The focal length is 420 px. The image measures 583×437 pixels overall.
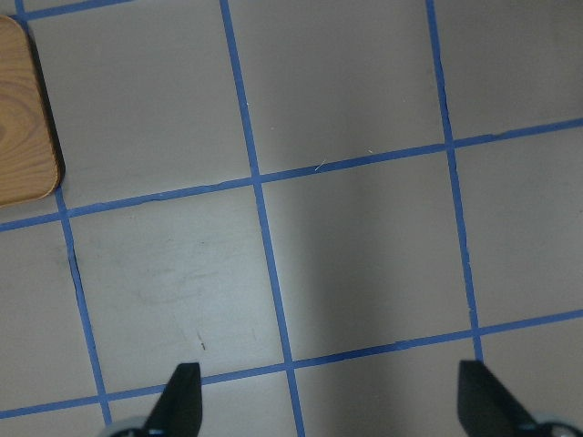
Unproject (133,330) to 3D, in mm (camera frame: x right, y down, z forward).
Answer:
(-204, 143, 531)

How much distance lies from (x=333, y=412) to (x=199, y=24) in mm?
512

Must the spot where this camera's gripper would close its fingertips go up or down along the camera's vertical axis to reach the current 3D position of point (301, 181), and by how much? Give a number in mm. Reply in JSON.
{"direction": "up", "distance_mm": 103}

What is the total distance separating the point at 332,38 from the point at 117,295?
0.411m

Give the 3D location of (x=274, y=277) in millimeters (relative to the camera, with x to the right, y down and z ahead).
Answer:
(-26, 75, 528)

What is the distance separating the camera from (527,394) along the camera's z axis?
544mm

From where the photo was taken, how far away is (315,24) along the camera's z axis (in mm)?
505

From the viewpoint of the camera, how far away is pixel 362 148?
51.7 centimetres

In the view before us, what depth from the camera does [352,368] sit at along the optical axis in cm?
53.8

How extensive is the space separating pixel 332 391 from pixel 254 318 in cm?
13.9

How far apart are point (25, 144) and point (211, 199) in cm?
23.3

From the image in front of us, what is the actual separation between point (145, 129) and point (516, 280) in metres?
0.498

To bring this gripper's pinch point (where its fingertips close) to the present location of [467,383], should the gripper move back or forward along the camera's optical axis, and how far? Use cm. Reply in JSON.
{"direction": "back", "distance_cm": 2.3}

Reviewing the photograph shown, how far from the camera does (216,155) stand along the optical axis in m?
0.515

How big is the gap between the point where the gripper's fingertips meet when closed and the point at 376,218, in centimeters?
37.8

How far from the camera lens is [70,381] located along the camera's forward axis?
535 mm

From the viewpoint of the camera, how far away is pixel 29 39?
19.77 inches

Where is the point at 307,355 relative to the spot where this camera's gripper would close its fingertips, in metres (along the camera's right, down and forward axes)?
(0.003, 0.117, 0.375)

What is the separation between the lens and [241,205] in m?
0.520

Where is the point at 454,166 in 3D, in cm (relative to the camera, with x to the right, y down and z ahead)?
(19.5, -6.4, 51.9)

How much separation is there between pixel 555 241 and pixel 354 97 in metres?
0.310

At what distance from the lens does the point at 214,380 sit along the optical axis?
53.7 cm
